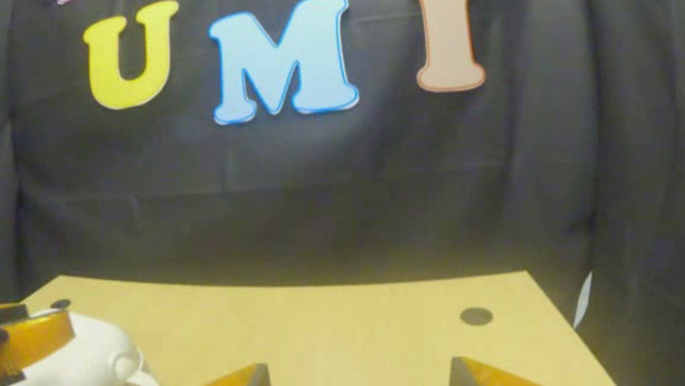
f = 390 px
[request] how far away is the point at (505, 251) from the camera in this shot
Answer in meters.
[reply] 0.793 metres.
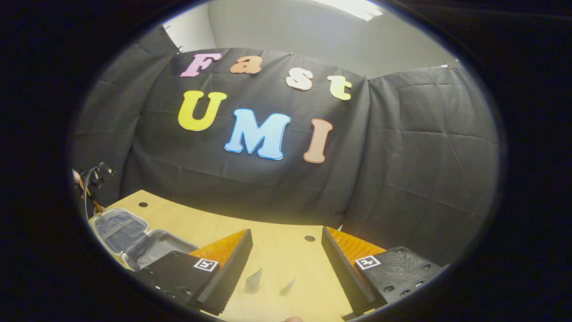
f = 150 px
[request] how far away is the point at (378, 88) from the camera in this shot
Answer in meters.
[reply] 0.819 metres.
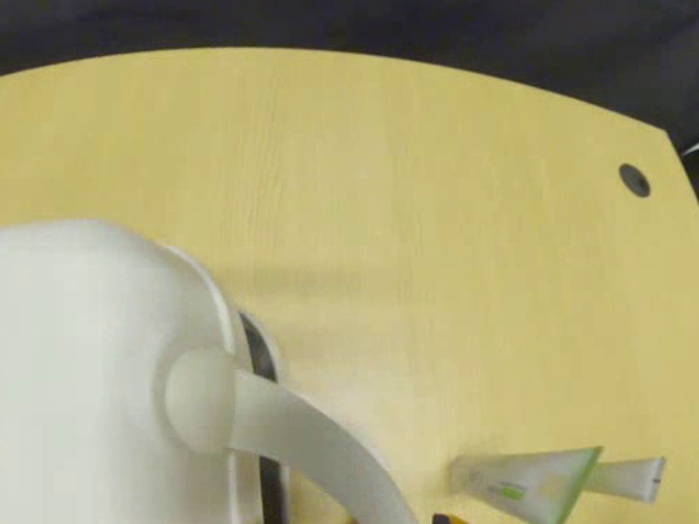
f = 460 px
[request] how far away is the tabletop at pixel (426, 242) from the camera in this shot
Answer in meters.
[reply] 0.486 metres.
